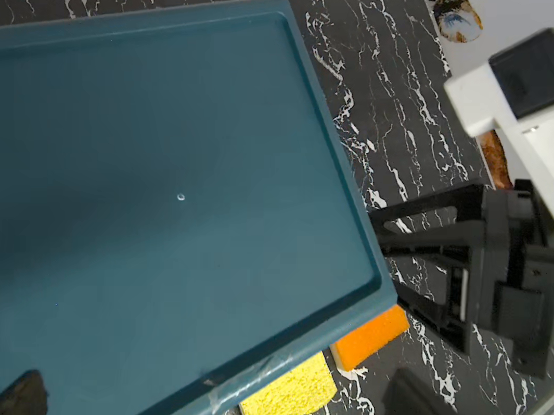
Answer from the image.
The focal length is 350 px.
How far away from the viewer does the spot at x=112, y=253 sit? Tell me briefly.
About 14.1 cm from the camera.
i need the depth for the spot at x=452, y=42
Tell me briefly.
I'd estimate 73.4 cm.
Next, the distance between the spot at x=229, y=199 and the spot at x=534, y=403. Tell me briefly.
Close to 67.5 cm.
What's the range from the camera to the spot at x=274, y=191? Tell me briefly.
The spot at x=274, y=191 sits about 18.8 cm away.
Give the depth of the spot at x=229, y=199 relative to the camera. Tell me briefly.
That's 17.4 cm.
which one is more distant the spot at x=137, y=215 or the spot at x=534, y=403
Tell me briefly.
The spot at x=534, y=403 is more distant.
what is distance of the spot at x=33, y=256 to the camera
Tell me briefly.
The spot at x=33, y=256 sits about 12.5 cm away.
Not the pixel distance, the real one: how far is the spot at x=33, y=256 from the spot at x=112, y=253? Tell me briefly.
Around 3.0 cm, point to point.
